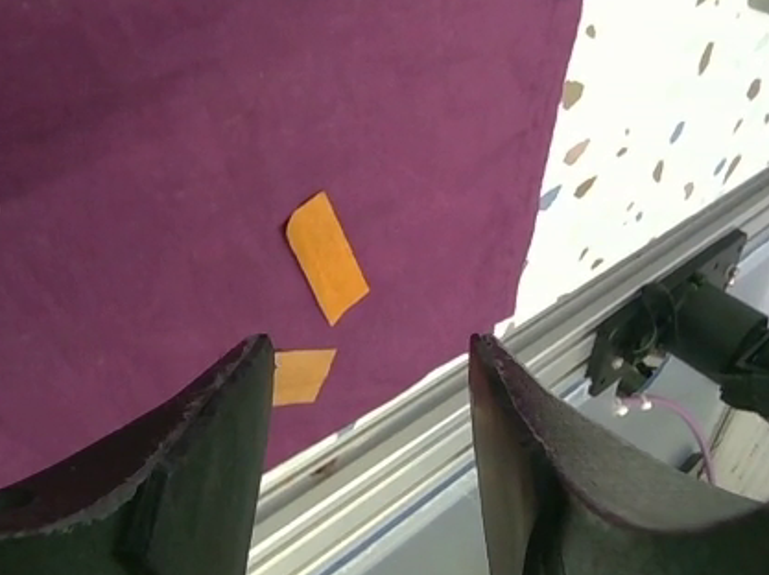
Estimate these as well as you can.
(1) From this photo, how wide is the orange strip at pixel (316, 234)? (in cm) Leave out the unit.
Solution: 1.9
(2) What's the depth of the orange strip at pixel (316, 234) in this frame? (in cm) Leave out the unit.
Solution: 25.0
